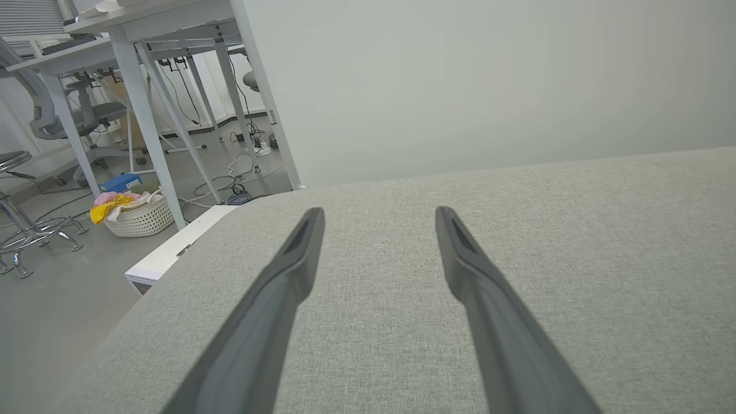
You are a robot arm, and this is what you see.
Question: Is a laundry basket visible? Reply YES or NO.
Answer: YES

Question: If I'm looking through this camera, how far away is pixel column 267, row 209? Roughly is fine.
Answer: The photo places pixel column 267, row 209 at a depth of 0.47 metres.

